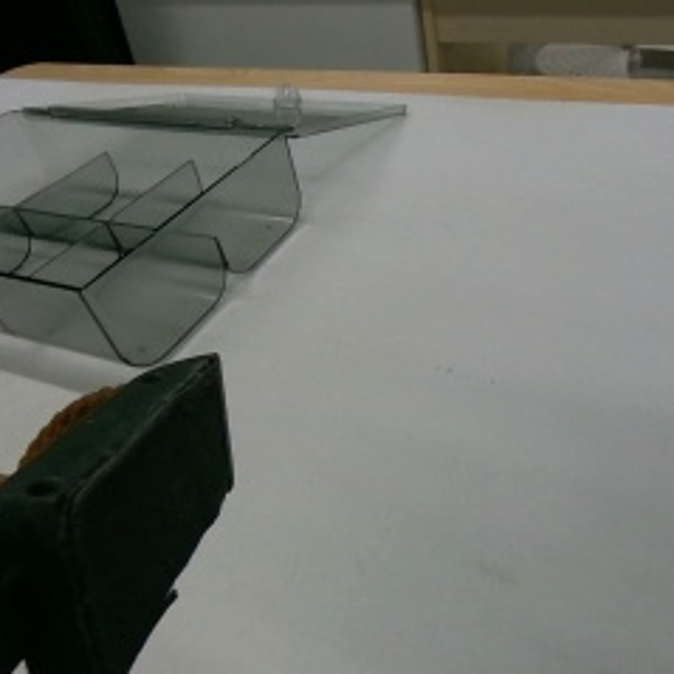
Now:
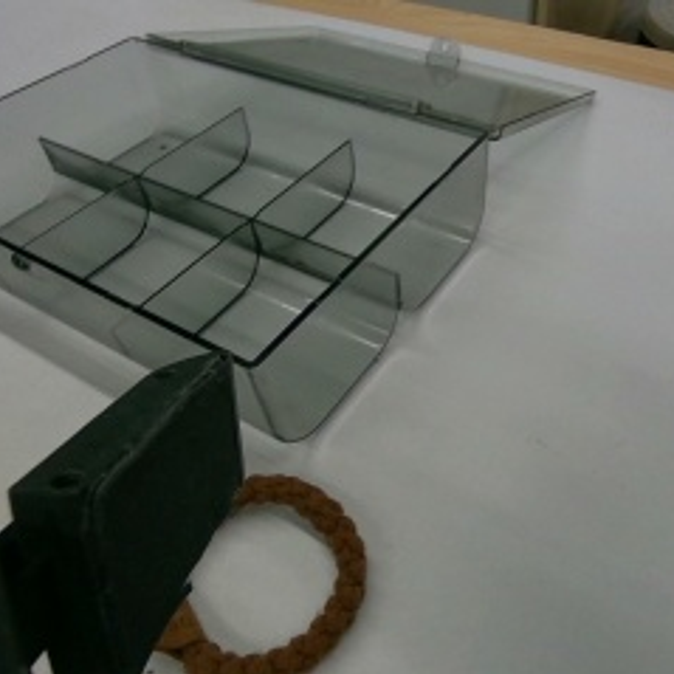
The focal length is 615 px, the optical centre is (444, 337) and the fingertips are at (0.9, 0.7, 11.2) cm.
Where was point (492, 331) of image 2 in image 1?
[308, 278]
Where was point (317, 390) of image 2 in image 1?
[160, 334]
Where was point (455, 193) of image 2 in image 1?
[261, 176]
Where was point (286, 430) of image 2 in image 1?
[130, 356]
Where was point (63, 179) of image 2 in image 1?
out of view
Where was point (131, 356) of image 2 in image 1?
[13, 332]
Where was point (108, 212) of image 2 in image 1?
out of view
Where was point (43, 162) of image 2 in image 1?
out of view
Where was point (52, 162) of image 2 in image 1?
out of view
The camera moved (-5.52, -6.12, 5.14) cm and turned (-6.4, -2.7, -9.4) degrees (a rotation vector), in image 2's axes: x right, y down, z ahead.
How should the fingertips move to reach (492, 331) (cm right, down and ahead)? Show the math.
Same point in image 1: (308, 278)
Lens distortion: small
Corrected for the turn = (308, 278) rotated by (6.4, 2.7, 9.4) degrees = (353, 189)
Disparity in y = 189 - 331 = -142 px
Pixels from centre = 189 - 337 = -148 px
Depth = (focal length * move down - pixels from centre * move ahead) / disparity = (615 * (-6.12) - (-148) * 5.14) / (-142) = (-3763.8 - (-760.72)) / (-142) = -3003.08 / (-142) = 21.1 cm
Right of the camera = (x - centre x) * depth / focal length = (492 - 444) * 21.1 / 615 = 1.6 cm
Down from the camera = (y - centre y) * depth / focal length = (331 - 337) * 21.1 / 615 = -0.2 cm
Offset = (right, down, depth) - fingertips = (1.6, -0.2, 21.1) - (0.9, 0.7, 11.2) = (0.7, -0.9, 9.9) cm
Would the fingertips close on that exact spot? no
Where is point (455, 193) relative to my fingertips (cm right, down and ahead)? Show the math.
Same point in image 1: (261, 176)
Lens distortion: small
Corrected for the turn = (261, 176) rotated by (6.4, 2.7, 9.4) degrees = (321, 76)
Disparity in x = 321 - 455 = -134 px
Pixels from centre = 321 - 444 = -123 px
Depth = (focal length * move right - pixels from centre * move ahead) / disparity = (615 * (-5.52) - (-123) * 5.14) / (-134) = (-3394.8 - (-632.22)) / (-134) = -2762.58 / (-134) = 20.6 cm
Right of the camera = (x - centre x) * depth / focal length = (455 - 444) * 20.6 / 615 = 0.4 cm
Down from the camera = (y - centre y) * depth / focal length = (193 - 337) * 20.6 / 615 = -4.8 cm
Offset = (right, down, depth) - fingertips = (0.4, -4.8, 20.6) - (0.9, 0.7, 11.2) = (-0.5, -5.5, 9.4) cm
Would the fingertips close on that exact spot? no
